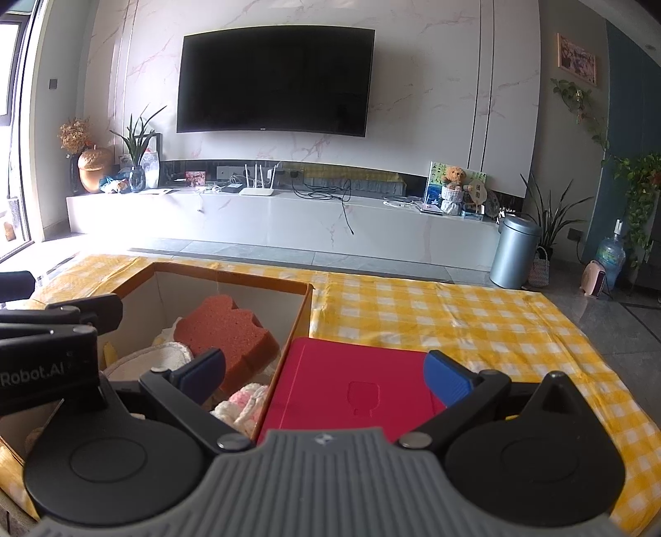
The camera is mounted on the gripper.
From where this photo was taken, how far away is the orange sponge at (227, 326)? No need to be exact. 28 cm
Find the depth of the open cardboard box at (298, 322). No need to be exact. 28 cm
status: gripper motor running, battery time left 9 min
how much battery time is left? 9 min
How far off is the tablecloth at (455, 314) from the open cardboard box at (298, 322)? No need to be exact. 36 cm
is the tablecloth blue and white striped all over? no, it's yellow and white checked
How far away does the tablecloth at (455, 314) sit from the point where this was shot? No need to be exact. 52 cm
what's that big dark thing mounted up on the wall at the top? a tv
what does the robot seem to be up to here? probably sorting items into or out of a box
